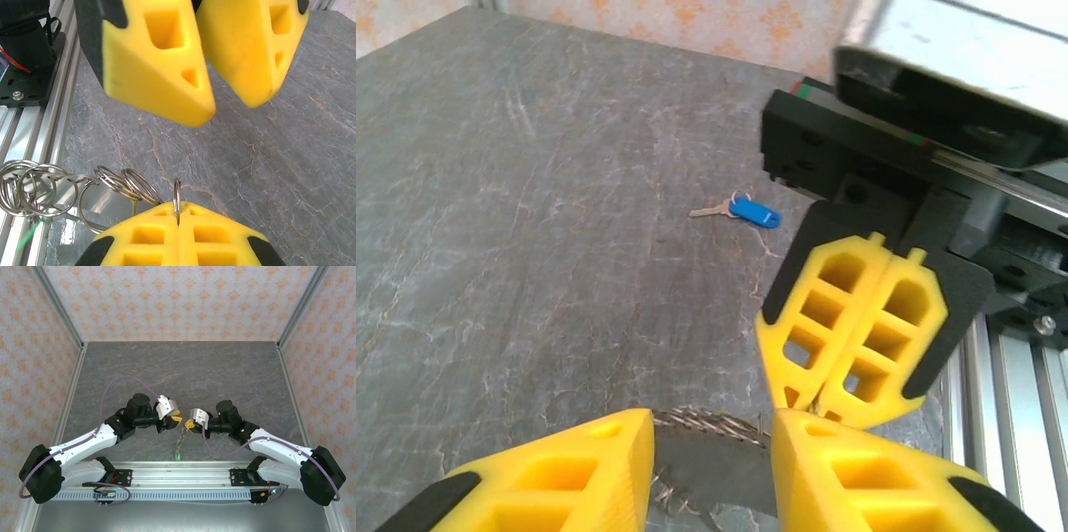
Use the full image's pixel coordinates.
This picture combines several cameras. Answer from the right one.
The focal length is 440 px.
Prompt: What's the approach-axis offset to the blue-tagged key at pixel <753, 211> from the fingertips?
Response: The blue-tagged key at pixel <753, 211> is 30.6cm ahead.

Prompt: Would you say the blue-tagged key at pixel <753, 211> is left or right of the gripper?
Response: That's right.

